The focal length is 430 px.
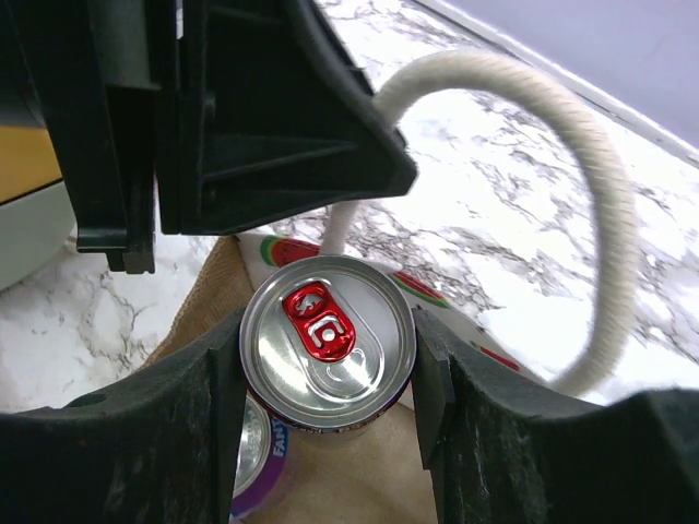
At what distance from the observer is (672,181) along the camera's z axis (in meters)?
0.44

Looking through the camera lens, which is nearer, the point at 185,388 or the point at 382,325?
the point at 185,388

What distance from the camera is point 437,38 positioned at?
20.84 inches

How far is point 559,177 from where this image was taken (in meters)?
0.43

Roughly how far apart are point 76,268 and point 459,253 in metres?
0.33

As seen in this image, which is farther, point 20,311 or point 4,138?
point 20,311

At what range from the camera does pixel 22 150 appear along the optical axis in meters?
0.25

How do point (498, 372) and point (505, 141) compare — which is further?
point (505, 141)

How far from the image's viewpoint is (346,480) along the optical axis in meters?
0.29

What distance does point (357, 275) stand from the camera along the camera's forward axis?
0.13 m

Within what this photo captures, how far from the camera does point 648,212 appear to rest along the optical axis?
41.9 centimetres

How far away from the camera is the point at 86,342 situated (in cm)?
32.6

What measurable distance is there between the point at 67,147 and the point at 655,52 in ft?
1.84

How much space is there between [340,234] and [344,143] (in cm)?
5.9

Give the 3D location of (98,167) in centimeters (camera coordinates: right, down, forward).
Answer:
(-5.1, -1.9, 8.5)

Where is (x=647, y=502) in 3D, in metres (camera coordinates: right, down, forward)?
(0.026, 0.021, 0.037)

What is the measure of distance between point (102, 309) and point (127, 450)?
12.77 inches
